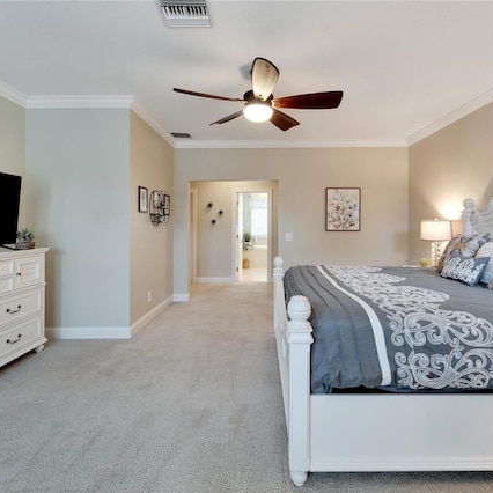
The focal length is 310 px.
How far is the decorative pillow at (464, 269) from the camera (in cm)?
228.6
